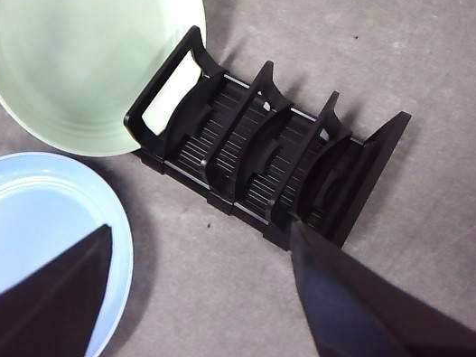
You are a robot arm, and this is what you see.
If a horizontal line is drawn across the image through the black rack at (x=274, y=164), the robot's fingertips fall below it.
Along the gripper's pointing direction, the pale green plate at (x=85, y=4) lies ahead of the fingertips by 24.5 centimeters.
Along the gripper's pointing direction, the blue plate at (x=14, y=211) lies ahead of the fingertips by 21.5 centimeters.
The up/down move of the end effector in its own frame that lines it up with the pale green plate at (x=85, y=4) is 5.3 centimeters up.
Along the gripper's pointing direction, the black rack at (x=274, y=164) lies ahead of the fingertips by 22.2 centimeters.
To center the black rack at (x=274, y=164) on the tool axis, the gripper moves 6.5 centimeters to the right and 7.9 centimeters down.
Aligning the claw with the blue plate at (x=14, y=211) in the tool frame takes 16.6 centimeters to the left and 12.2 centimeters down.
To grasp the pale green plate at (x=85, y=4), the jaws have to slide left.
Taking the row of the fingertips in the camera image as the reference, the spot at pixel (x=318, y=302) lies below it.
